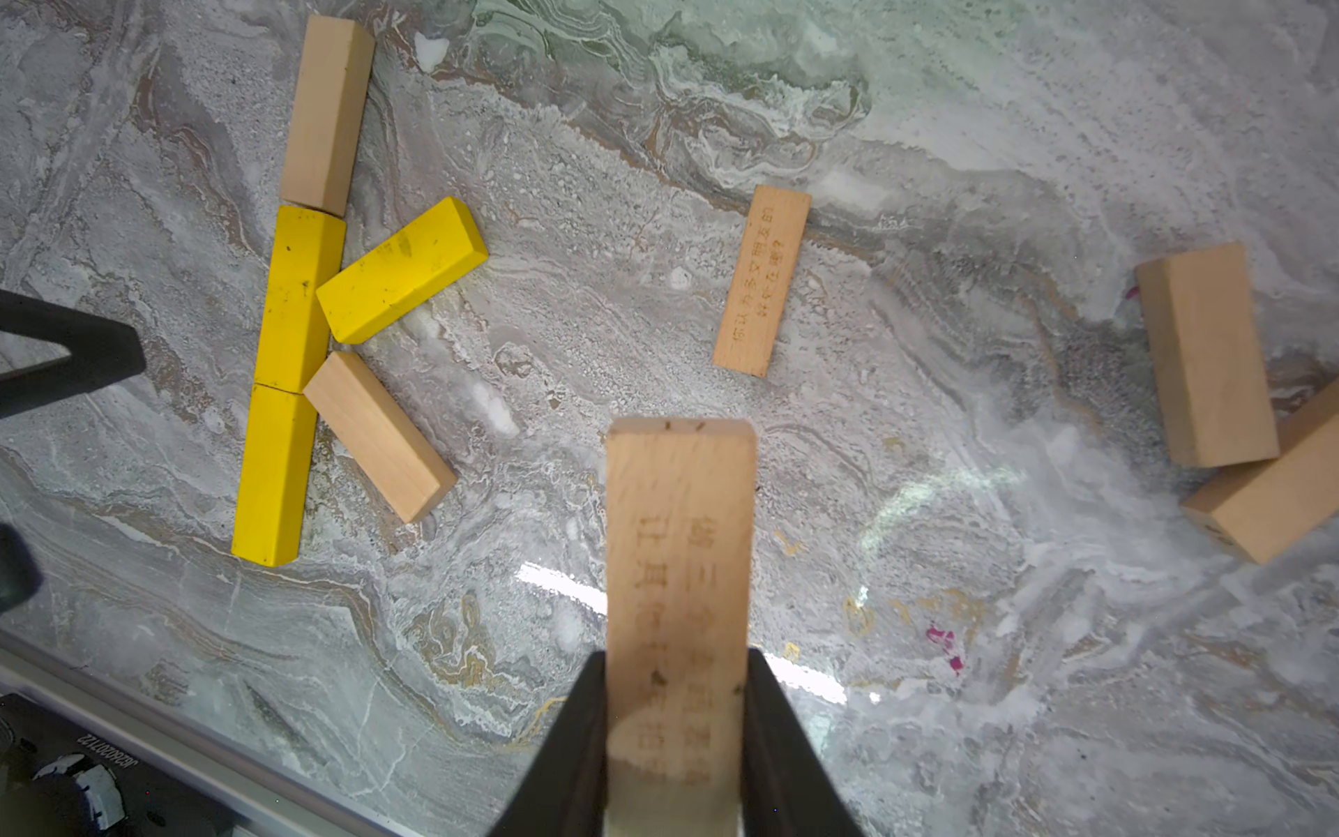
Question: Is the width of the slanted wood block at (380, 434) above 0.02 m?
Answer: yes

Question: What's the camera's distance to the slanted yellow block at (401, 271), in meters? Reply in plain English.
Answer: The range from the camera to the slanted yellow block at (401, 271) is 0.236 m.

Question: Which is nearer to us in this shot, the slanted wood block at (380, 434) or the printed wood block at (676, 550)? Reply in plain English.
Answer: Between the printed wood block at (676, 550) and the slanted wood block at (380, 434), the nearer to the camera turns out to be the printed wood block.

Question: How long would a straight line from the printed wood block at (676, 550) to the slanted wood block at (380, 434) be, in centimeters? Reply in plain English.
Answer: Measured in 3D, the distance from the printed wood block at (676, 550) to the slanted wood block at (380, 434) is 22.2 cm.

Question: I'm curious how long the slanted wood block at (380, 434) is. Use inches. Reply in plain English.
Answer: The real-world length of the slanted wood block at (380, 434) comes to approximately 3.6 in.

